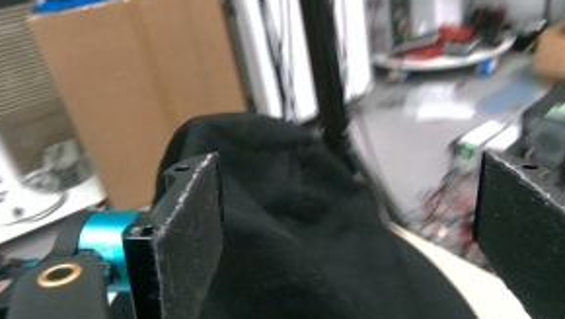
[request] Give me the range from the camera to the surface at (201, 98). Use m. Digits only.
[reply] 1.928
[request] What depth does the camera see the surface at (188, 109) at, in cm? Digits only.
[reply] 191.8
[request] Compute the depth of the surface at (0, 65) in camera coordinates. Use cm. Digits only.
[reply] 221.1
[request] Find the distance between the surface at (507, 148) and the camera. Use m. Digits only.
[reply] 1.562
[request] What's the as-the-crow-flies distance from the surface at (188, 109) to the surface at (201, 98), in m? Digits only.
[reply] 0.080
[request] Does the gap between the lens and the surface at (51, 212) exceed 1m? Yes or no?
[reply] Yes.
